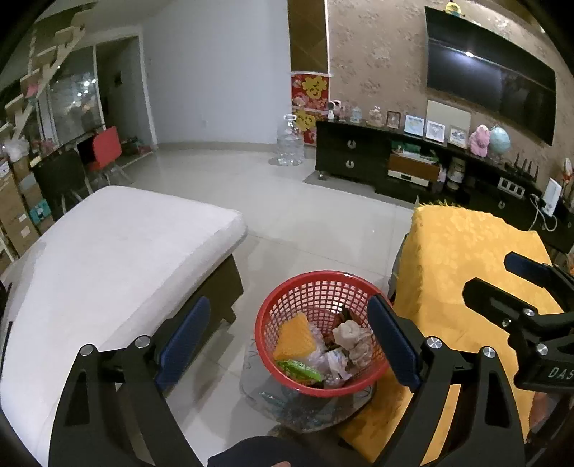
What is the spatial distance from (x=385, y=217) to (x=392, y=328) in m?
1.237

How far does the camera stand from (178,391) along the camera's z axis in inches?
20.47

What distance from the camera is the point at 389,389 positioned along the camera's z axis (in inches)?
10.30

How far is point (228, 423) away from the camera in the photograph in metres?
0.455

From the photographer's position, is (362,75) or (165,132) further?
(165,132)

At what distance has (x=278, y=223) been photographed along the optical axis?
1.182 m

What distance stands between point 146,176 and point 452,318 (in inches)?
104.87

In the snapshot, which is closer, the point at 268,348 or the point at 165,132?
the point at 268,348

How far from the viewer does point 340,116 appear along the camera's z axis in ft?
4.359

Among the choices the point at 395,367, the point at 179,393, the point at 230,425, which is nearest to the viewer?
the point at 395,367

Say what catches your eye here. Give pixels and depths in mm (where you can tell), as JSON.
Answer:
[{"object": "black cabinet", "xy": [359, 158], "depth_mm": 1336}, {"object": "green wrapper", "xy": [299, 370], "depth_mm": 279}, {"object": "clear container", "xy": [287, 394]}, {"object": "yellow-covered seat", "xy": [466, 251], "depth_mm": 402}, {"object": "red mesh basket", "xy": [315, 273]}, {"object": "water jug", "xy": [289, 147]}]

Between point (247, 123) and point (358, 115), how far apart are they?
4.129 feet

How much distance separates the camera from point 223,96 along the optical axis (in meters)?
1.954

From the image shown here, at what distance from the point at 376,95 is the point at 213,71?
1.689m

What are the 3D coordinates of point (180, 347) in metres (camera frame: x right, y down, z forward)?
(-0.045, 0.046, 0.078)

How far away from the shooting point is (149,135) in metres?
2.819

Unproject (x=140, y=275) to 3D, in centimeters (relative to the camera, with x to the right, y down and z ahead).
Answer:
(-27.1, 6.7, 34.1)

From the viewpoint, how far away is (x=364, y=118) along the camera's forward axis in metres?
1.274
